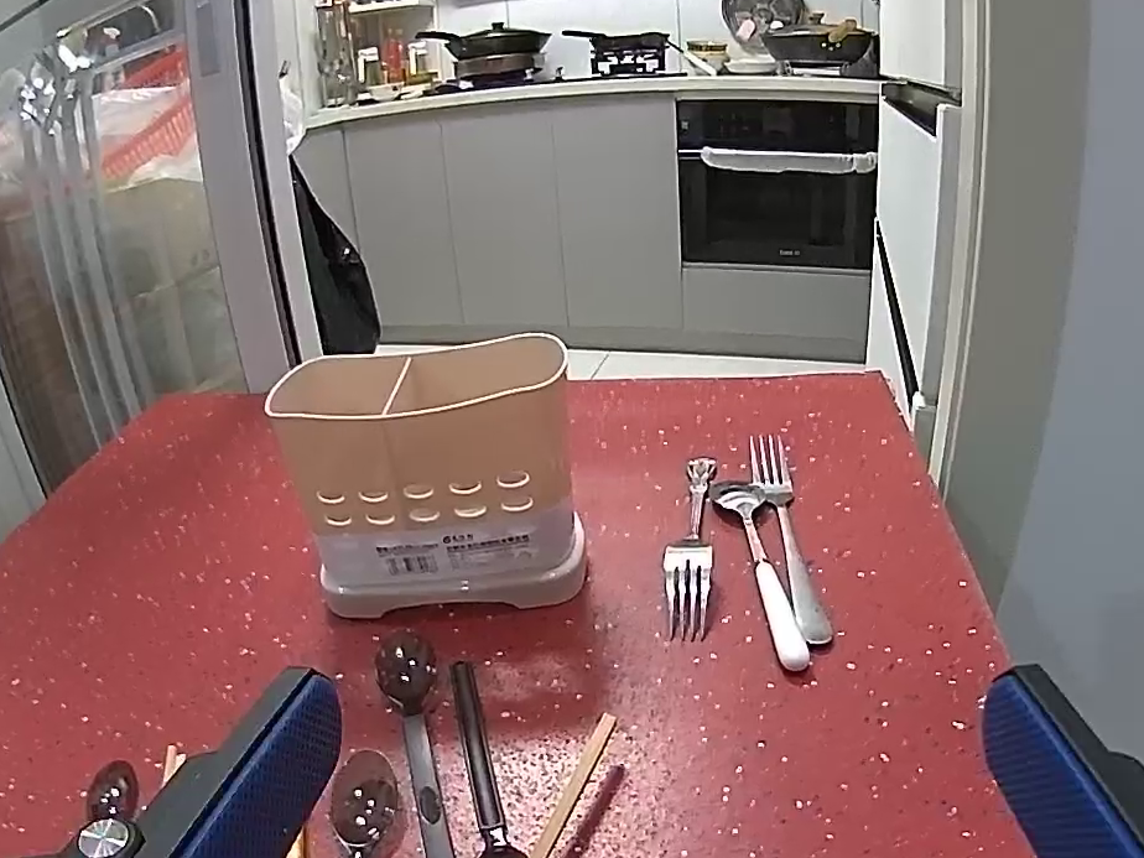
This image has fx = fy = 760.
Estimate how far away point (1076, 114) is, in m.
0.400
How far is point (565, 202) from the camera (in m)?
2.036
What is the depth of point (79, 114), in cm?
64.8
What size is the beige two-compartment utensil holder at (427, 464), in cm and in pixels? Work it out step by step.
Real span: about 14.1 cm
Opposite edges: (413, 354), (438, 601)
Apparent span = sqrt((438 - 413)^2 + (601 - 354)^2) = 248 px
